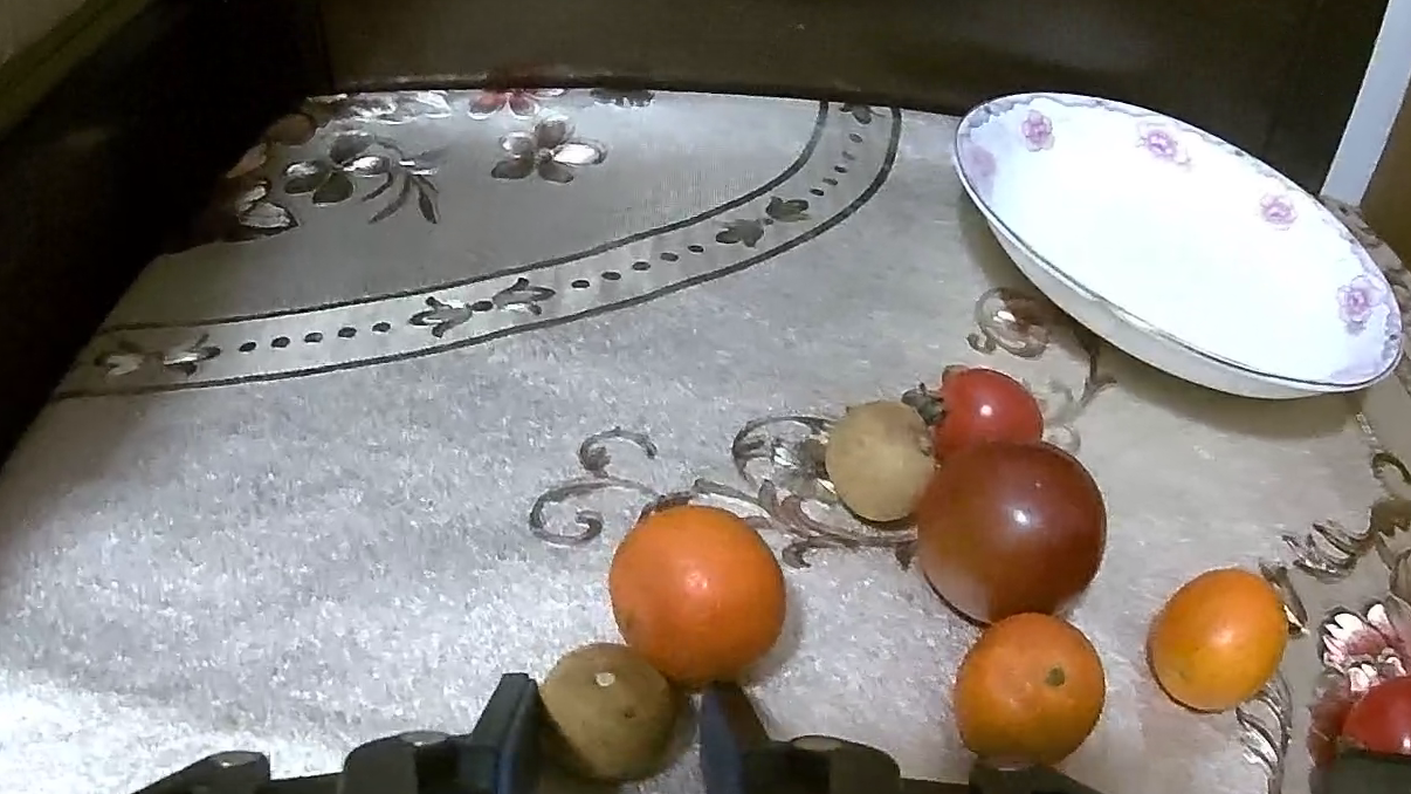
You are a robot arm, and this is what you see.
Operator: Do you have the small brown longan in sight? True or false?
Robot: True.
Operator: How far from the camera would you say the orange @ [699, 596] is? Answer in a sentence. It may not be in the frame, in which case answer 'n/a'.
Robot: It's about 0.152 meters away.
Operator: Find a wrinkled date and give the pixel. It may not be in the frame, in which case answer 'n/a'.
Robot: n/a
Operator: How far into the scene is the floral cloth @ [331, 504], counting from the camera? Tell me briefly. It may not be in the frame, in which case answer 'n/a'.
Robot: Estimated at 0.202 meters.
